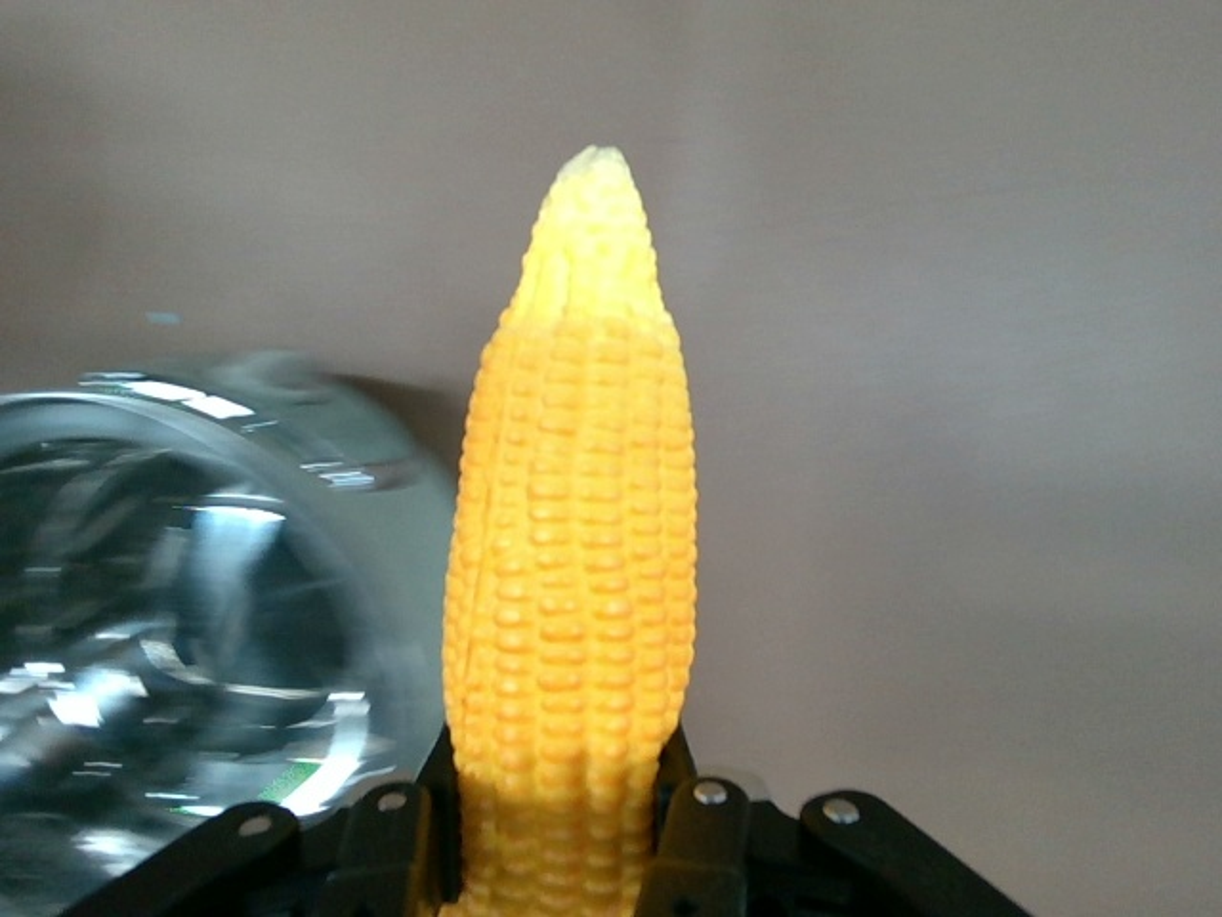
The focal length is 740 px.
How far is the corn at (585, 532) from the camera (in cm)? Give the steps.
Physical span ≈ 4.2 cm
Endpoints: (455, 530), (693, 534)
Span in the image = √((693 - 455)² + (534 - 530)²) = 238 px
Distance = focal length · physical span / span in the image = 740 · 4.2 / 238 = 13.1 cm
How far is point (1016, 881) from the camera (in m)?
0.380
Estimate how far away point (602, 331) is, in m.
0.128
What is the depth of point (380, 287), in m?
0.370
